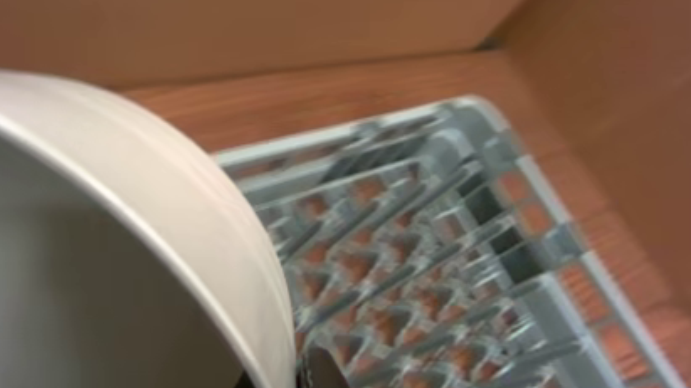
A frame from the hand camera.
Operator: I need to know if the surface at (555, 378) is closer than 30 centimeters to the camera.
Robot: no
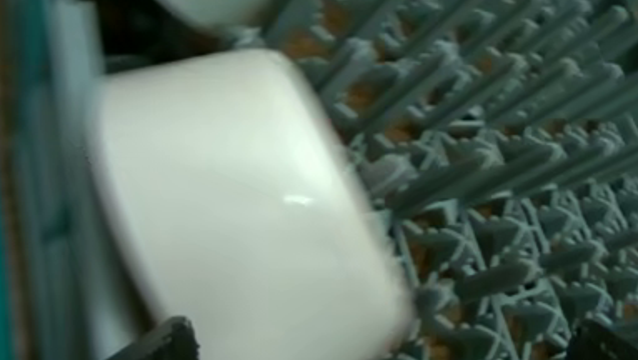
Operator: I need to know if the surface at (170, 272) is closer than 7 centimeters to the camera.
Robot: no
